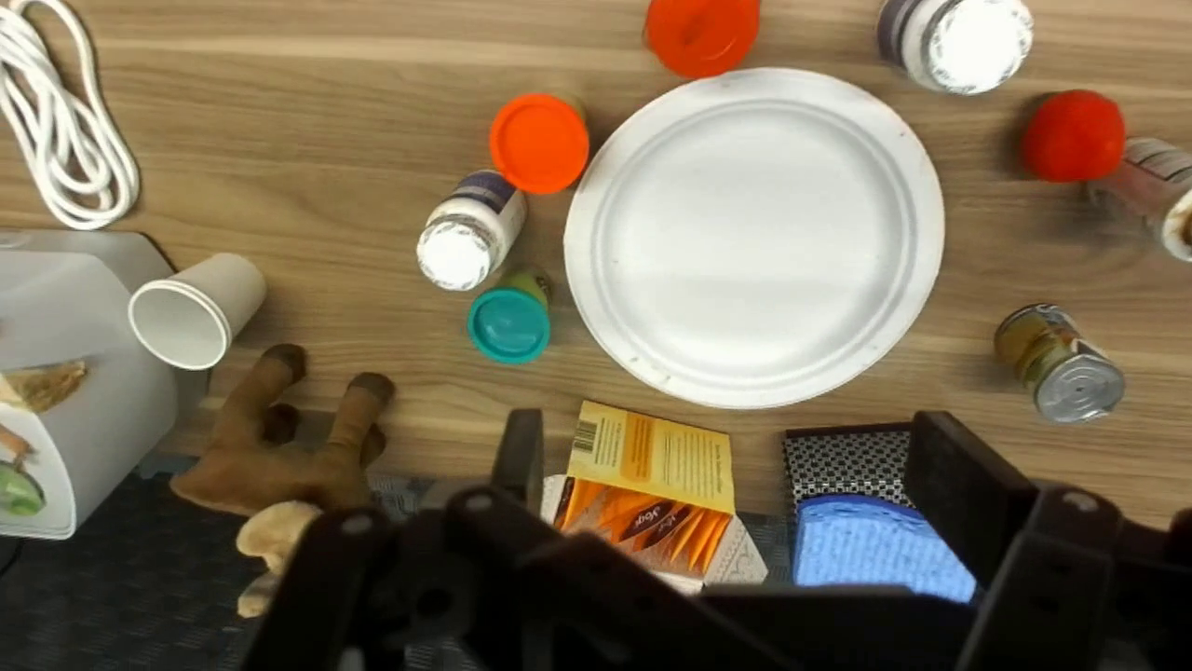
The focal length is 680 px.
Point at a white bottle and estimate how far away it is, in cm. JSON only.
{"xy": [473, 225], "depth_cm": 35.4}
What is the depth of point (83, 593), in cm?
63.5
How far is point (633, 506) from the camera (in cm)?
46.4
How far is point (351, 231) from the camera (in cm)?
45.2
